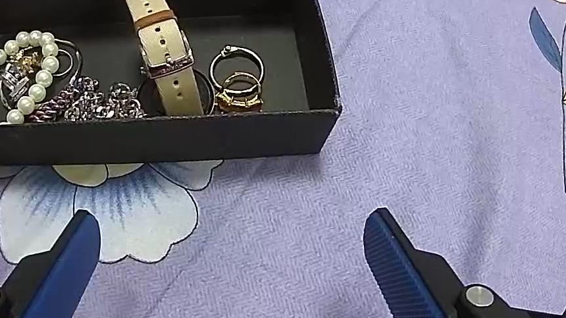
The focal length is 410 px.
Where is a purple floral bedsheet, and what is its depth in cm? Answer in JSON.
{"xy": [536, 122], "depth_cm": 19.4}
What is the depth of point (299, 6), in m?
0.217
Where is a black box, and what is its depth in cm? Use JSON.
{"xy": [262, 6], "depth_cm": 23.1}
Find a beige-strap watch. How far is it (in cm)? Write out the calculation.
Pixel: (163, 42)
Edge pixels: (141, 51), (186, 38)
Size in pixels = √((186 − 141)² + (51 − 38)²) = 47 px
Actual size ≈ 1.9 cm
Depth = focal length × actual size / size in pixels = 410 × 1.9 / 47 = 16.6 cm
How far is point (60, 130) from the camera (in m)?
0.158
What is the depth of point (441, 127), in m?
0.197
